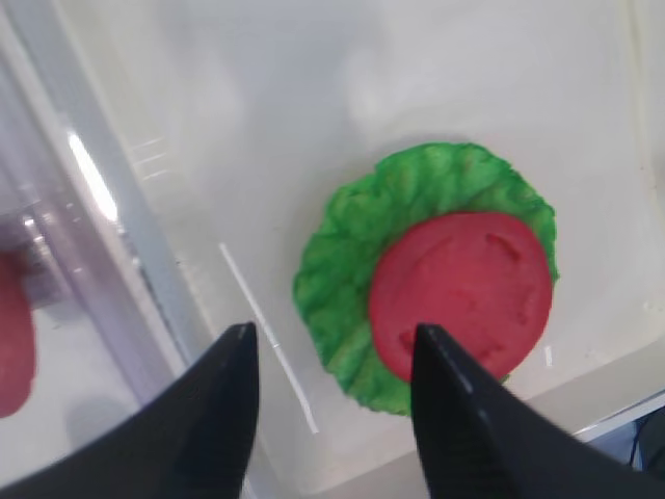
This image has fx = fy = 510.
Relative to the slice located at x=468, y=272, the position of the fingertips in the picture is lower.
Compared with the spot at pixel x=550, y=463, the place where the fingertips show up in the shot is higher.
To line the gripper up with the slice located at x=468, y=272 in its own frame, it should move 56 millimeters right and 25 millimeters down.
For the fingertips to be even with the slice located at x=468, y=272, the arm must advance 87 millimeters.
